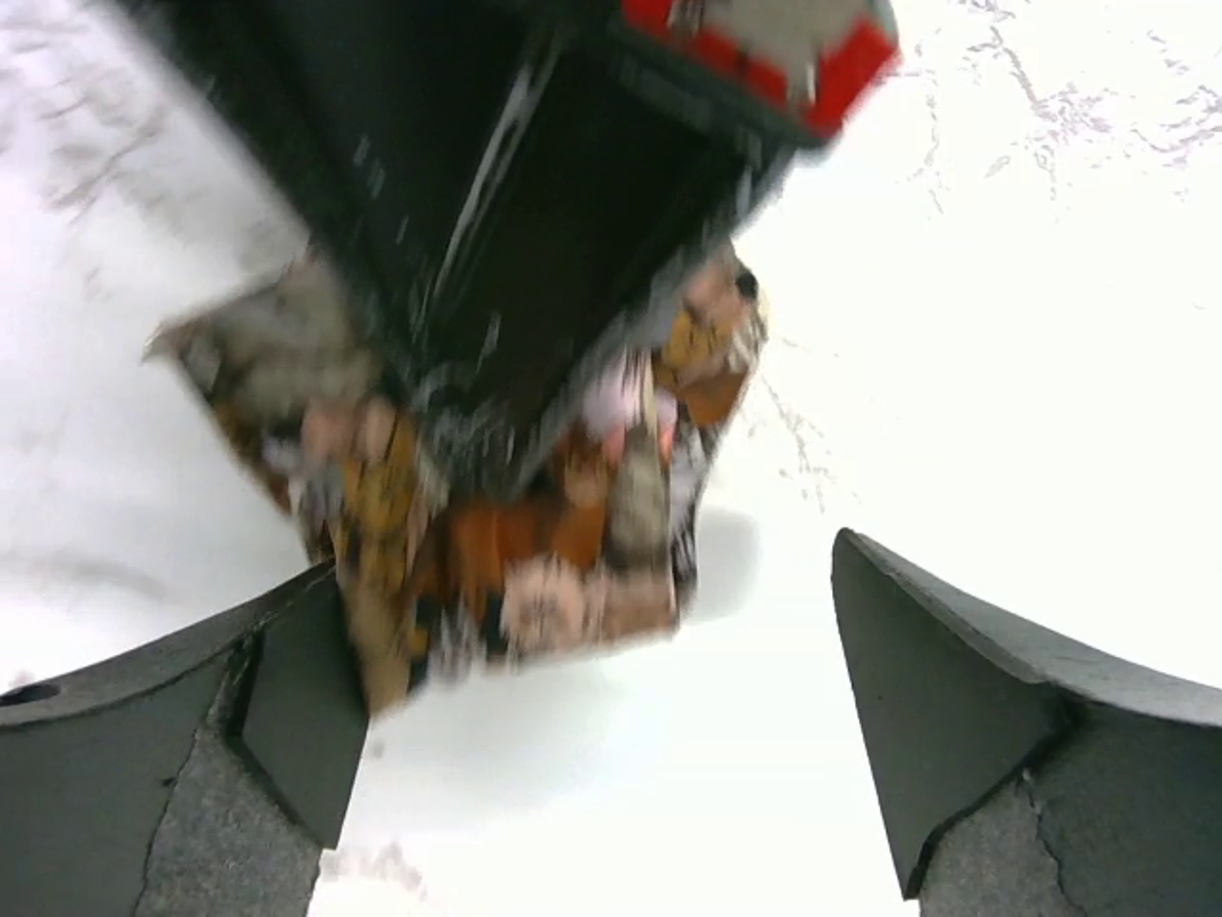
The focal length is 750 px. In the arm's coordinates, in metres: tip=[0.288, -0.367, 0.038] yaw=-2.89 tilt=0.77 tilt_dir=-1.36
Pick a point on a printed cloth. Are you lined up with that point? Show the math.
Printed cloth: at (455, 587)
Spot straight below the gripper: (613, 555)
Error right in the image ≈ -0.027 m
Error up in the image ≈ 0.001 m
Image right, in the arm's axes = (cos(yaw), sin(yaw)) = (cos(-2.89), sin(-2.89)) = (-0.969, -0.249)
Image up, in the arm's axes = (-sin(yaw), cos(yaw)) = (0.249, -0.969)
Move = error right × image right + error up × image up = -0.027 × (-0.969, -0.249) + 0.001 × (0.249, -0.969) = (0.026, 0.006) m
Goal = tip + move = (0.288, -0.367) + (0.026, 0.006) = (0.314, -0.361) m
Distance to move = √(0.026² + 0.006²) = 0.027 m
Lined up (within 0.02 m)? 0.027 ≥ 0.02, so no
